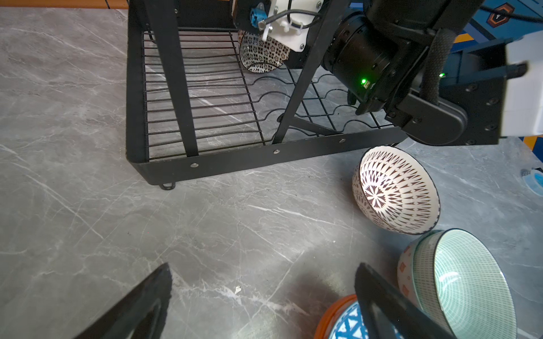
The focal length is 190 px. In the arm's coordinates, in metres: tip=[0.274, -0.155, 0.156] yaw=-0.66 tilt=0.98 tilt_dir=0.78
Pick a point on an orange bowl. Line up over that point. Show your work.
Orange bowl: at (333, 312)
Where the gripper would land: (237, 276)
Error right in the image ≈ 0.085 m
Error up in the image ≈ -0.029 m
Image right, in the arm's axes = (cos(yaw), sin(yaw)) = (cos(-0.66), sin(-0.66)) = (0.790, -0.613)
Image up, in the arm's axes = (-sin(yaw), cos(yaw)) = (0.613, 0.790)
Move = error right * image right + error up * image up = 0.085 * (0.790, -0.613) + (-0.029) * (0.613, 0.790) = (0.049, -0.075) m
Goal = tip + move = (0.274, -0.155) + (0.049, -0.075) = (0.323, -0.230) m
Distance to move = sqrt(0.049^2 + (-0.075)^2) = 0.090 m
Already lined up (within 0.02 m)? 0.090 >= 0.02, so no
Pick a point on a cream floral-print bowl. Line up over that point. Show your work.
Cream floral-print bowl: at (261, 56)
Where the gripper would land: (237, 276)
Error right in the image ≈ 0.017 m
Error up in the image ≈ 0.302 m
Image right, in the arm's axes = (cos(yaw), sin(yaw)) = (cos(-0.66), sin(-0.66)) = (0.790, -0.613)
Image up, in the arm's axes = (-sin(yaw), cos(yaw)) = (0.613, 0.790)
Move = error right * image right + error up * image up = 0.017 * (0.790, -0.613) + 0.302 * (0.613, 0.790) = (0.199, 0.228) m
Goal = tip + move = (0.274, -0.155) + (0.199, 0.228) = (0.473, 0.073) m
Distance to move = sqrt(0.199^2 + 0.228^2) = 0.303 m
Already lined up (within 0.02 m)? 0.303 >= 0.02, so no
